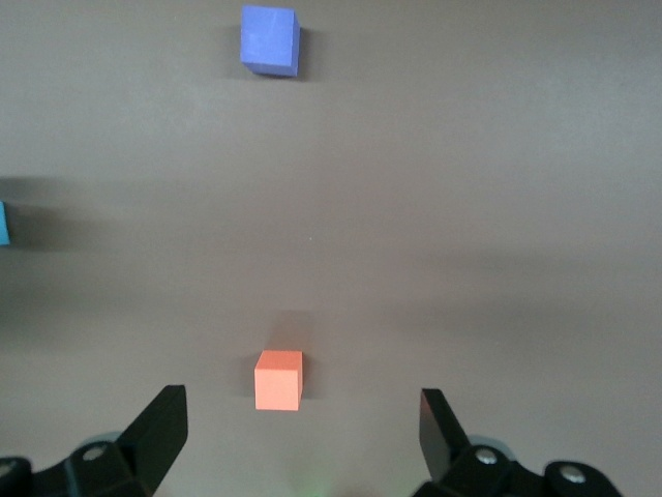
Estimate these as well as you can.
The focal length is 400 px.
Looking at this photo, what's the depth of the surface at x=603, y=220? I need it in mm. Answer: I'd estimate 554 millimetres.
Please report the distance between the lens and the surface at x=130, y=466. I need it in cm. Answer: Roughly 11.3 centimetres from the viewpoint.
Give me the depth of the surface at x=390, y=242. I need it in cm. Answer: Estimated at 56.8 centimetres.
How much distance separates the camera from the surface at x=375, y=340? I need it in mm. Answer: Roughly 603 millimetres.
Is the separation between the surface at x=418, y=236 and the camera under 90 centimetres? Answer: yes
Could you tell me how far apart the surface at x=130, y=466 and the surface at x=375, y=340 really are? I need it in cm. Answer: It comes to 51.1 centimetres.
